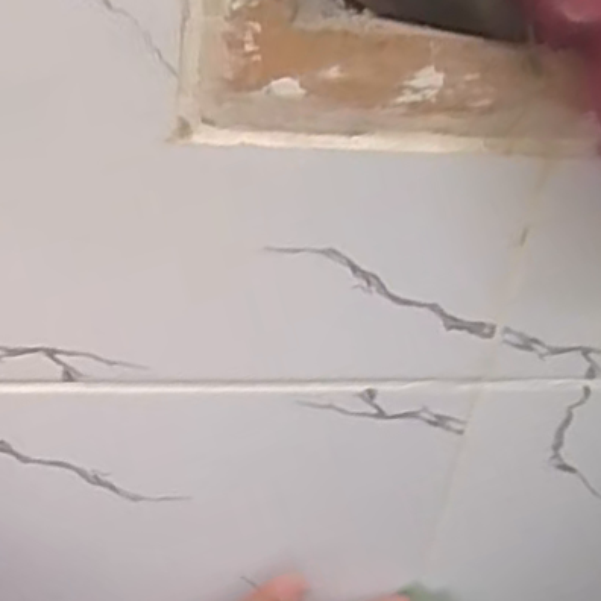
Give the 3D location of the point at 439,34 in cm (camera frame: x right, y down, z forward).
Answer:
(5.2, -9.9, 36.5)

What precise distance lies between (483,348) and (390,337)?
48mm

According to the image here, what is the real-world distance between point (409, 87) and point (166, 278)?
4.86 inches

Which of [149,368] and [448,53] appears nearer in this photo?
[448,53]

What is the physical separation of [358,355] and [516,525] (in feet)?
0.529

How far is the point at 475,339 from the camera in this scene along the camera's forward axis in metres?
0.434

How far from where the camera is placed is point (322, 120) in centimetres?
36.7

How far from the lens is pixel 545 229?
41.0 cm

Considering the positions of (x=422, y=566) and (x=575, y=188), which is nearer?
(x=575, y=188)

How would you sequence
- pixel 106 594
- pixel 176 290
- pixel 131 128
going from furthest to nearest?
pixel 106 594 > pixel 176 290 > pixel 131 128

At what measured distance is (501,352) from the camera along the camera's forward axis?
44.0 cm

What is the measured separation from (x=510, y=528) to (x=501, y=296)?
0.511 feet

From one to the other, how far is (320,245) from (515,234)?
86 mm

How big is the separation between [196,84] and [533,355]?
0.207 metres

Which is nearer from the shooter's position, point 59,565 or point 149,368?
point 149,368

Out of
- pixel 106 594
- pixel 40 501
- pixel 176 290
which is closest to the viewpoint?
pixel 176 290

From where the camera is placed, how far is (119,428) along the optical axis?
0.425 metres

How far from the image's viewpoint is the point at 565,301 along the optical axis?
433 millimetres

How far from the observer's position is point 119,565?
47.1 cm

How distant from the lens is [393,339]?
42.4 centimetres

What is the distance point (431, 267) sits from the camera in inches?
16.15

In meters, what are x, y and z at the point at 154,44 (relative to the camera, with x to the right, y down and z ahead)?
(-0.052, -0.089, 0.337)

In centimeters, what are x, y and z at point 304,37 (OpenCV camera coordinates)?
(0.1, -9.5, 35.1)
